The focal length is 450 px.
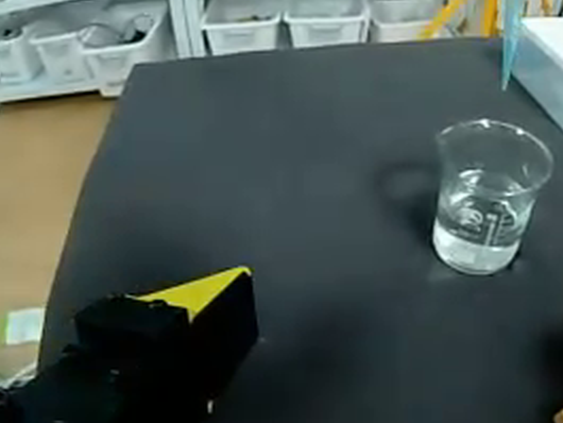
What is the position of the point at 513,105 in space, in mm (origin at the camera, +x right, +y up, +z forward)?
(224, 101, 385)

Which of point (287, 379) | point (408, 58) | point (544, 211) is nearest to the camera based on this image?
point (287, 379)

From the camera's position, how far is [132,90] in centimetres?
47.1

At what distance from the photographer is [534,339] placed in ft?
0.759

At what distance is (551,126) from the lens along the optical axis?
1.175 ft

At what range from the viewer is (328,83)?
1.446 ft

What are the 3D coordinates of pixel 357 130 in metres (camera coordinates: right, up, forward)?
(0.067, 0.071, 0.386)

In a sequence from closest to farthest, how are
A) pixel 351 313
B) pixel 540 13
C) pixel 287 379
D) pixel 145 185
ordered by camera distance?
pixel 287 379 < pixel 351 313 < pixel 145 185 < pixel 540 13

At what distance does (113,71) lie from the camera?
1.608 metres

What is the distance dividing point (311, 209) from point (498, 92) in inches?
9.39

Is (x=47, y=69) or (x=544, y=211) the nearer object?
(x=544, y=211)

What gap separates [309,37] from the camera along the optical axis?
157.6 cm

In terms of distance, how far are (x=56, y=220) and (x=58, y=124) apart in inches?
22.46

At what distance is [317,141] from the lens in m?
0.382

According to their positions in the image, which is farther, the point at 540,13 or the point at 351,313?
the point at 540,13

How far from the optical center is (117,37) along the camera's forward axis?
1713 millimetres

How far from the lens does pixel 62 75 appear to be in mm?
1764

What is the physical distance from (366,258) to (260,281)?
72 millimetres

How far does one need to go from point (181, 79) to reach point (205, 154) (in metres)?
0.135

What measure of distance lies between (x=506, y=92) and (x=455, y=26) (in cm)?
167.0

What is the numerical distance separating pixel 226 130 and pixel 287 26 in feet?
4.513

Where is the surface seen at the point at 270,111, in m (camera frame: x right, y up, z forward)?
(-0.011, 0.093, 0.419)

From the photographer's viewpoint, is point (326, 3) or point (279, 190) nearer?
point (279, 190)
